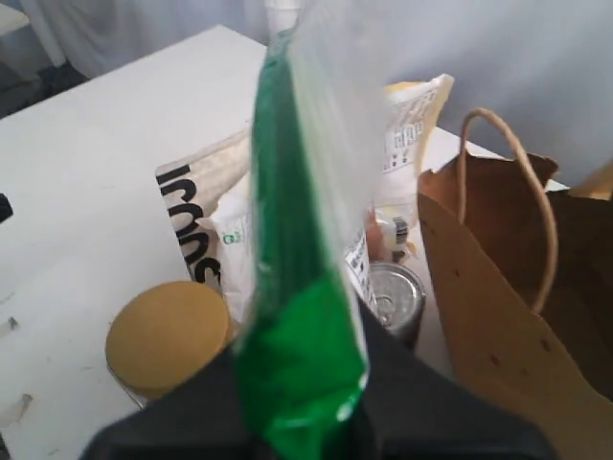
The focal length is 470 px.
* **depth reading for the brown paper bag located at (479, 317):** 313 millimetres.
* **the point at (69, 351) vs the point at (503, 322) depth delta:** 256 millimetres.
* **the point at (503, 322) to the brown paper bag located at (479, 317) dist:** 31 millimetres.
